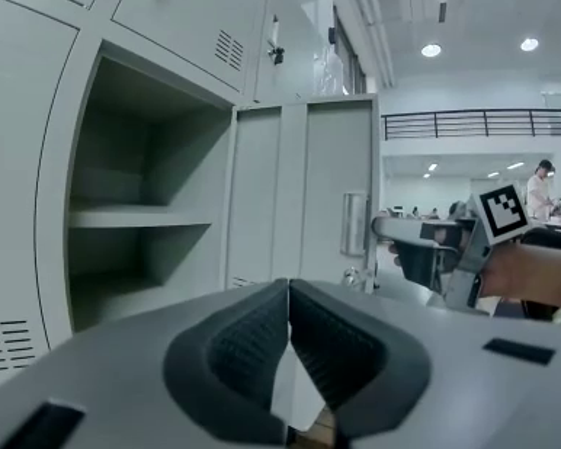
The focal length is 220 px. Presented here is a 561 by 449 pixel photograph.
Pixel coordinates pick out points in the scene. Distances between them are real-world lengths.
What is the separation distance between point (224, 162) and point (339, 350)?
1.274 ft

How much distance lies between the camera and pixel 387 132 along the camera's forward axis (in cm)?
497.7

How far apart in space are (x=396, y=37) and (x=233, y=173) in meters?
5.632

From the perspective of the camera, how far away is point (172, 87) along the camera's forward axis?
11.12 inches

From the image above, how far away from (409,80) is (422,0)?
2.324m

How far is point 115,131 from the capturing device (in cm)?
48.8

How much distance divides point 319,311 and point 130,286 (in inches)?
22.64

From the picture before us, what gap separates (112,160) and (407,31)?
18.592 ft

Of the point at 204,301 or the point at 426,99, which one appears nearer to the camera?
the point at 204,301

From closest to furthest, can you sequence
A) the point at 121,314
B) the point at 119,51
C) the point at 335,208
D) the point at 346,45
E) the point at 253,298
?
the point at 253,298 → the point at 119,51 → the point at 335,208 → the point at 121,314 → the point at 346,45

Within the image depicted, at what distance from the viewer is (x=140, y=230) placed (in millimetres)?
604

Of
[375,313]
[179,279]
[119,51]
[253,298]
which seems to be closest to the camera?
[375,313]

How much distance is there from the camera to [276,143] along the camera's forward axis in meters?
0.357

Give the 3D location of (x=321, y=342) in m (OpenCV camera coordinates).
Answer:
(0.017, 0.051, 0.092)

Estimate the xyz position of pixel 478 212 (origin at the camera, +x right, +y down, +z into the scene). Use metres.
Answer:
(0.239, -0.001, 0.214)

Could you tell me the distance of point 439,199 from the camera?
5.164m

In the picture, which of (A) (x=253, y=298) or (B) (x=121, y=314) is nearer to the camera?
(A) (x=253, y=298)

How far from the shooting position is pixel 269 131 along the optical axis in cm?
36.0

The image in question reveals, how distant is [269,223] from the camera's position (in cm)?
37.8

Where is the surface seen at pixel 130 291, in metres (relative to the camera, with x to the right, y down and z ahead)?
(-0.356, 0.175, 0.481)

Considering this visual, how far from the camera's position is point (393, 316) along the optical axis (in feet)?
0.248

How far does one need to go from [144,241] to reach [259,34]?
63.0 cm
